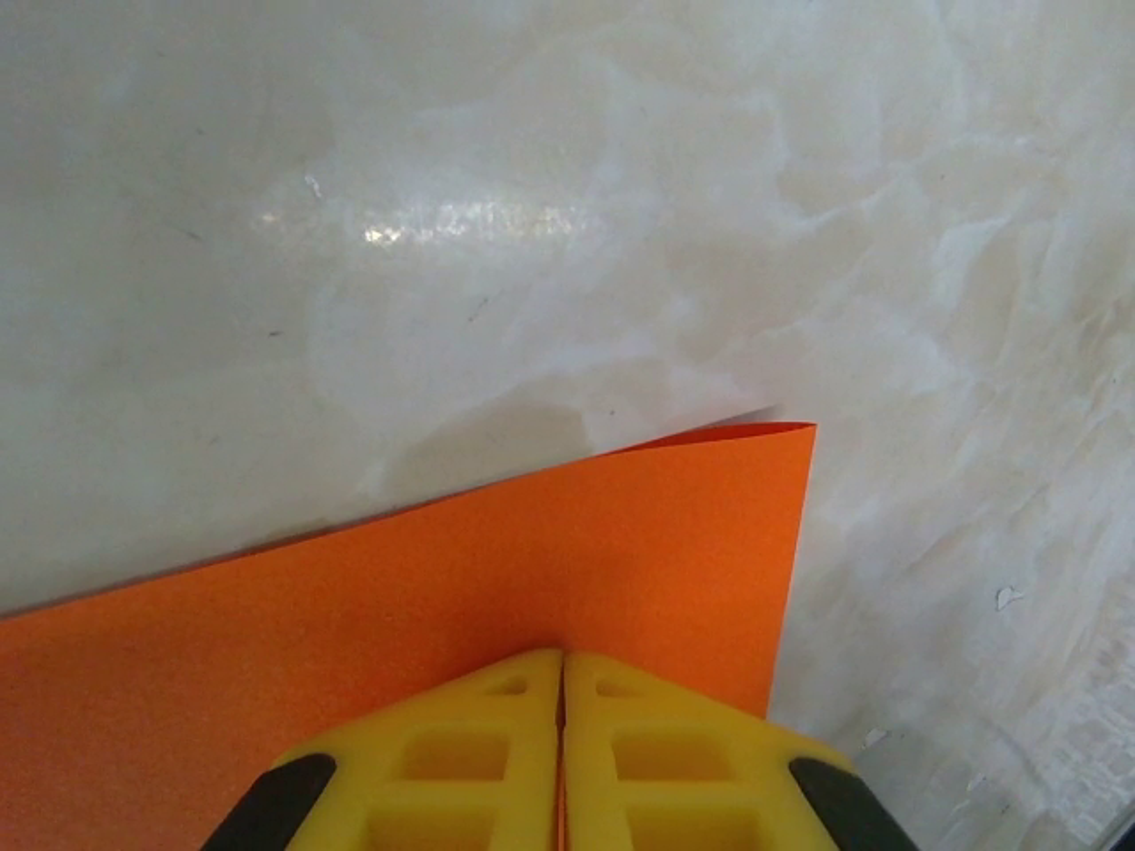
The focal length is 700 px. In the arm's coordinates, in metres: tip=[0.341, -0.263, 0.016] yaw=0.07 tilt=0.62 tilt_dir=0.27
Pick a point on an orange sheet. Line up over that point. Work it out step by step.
Orange sheet: at (151, 695)
Spot straight below the gripper: (558, 682)
Offset right in the picture ≈ -0.046 m
Offset up in the picture ≈ 0.019 m
Picture right, in the arm's axes = (cos(yaw), sin(yaw)) = (cos(0.07), sin(0.07)) = (0.998, 0.070)
Picture up, in the arm's axes = (-sin(yaw), cos(yaw)) = (-0.070, 0.998)
Move = offset right × picture right + offset up × picture up = -0.046 × (0.998, 0.070) + 0.019 × (-0.070, 0.998) = (-0.047, 0.016) m
Goal = tip + move = (0.341, -0.263) + (-0.047, 0.016) = (0.294, -0.247) m
Distance to move = √((-0.047)² + 0.016²) = 0.050 m
Lined up before the move (within 0.02 m)? 0.050 ≥ 0.02, so no
